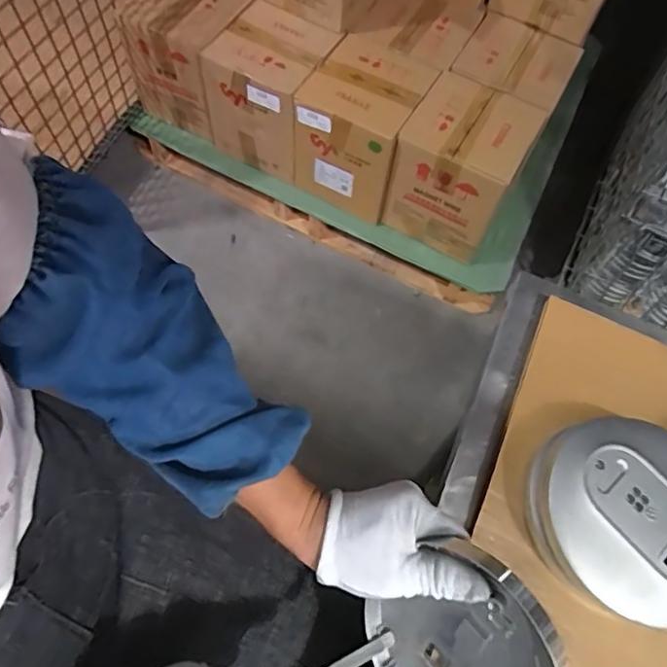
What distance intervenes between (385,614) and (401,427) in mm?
774

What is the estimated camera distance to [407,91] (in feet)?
3.44

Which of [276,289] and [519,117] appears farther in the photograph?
[276,289]

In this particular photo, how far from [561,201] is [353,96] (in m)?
0.64

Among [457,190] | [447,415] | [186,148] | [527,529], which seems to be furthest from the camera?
[186,148]

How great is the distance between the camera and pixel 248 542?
18.24 inches

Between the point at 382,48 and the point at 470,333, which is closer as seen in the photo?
the point at 382,48

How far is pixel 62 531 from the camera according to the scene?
1.229ft

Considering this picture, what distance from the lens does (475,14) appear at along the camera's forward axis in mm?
1133

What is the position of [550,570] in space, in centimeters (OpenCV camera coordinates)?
(15.8, 17.1, 41.3)

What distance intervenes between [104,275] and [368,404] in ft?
3.04

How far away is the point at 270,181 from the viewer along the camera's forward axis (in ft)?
4.11

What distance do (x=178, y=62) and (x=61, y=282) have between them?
1023 mm

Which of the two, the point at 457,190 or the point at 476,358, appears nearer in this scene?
the point at 457,190

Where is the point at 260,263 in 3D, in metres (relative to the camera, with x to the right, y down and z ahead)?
(-0.169, -0.163, 1.271)

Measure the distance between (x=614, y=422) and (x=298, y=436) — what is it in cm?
23.8

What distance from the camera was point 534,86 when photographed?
108.6cm

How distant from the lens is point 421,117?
1033mm

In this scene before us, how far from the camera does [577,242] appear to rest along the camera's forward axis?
1.28 m

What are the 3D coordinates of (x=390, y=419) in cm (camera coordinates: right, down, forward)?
(11.9, 17.6, 116.4)

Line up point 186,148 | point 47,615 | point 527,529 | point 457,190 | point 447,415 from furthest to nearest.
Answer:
point 186,148
point 447,415
point 457,190
point 527,529
point 47,615

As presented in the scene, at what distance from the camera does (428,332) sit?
1.24 meters

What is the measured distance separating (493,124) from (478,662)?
0.94 meters
